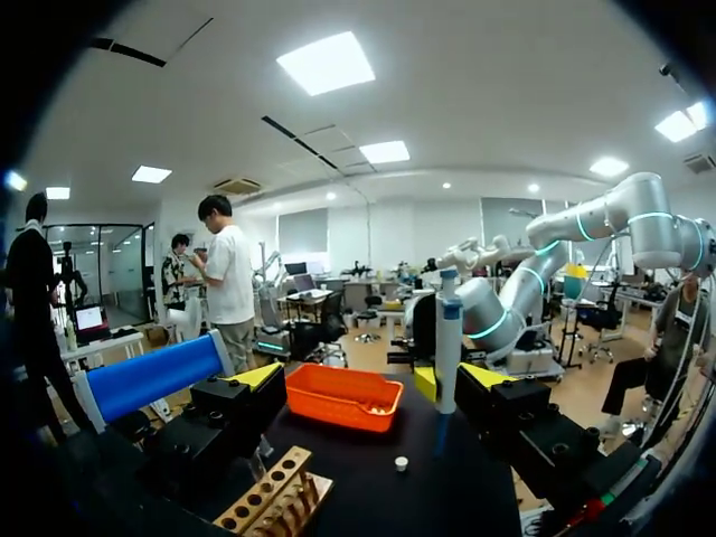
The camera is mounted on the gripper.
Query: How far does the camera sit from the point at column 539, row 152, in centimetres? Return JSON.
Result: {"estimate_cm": 237}
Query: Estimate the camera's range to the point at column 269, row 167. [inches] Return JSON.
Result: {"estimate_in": 121}
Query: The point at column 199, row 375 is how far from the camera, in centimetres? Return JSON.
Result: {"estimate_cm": 30}
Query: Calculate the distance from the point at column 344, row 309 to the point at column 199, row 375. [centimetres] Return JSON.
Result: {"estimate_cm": 415}
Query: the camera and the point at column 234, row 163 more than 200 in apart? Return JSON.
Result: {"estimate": false}
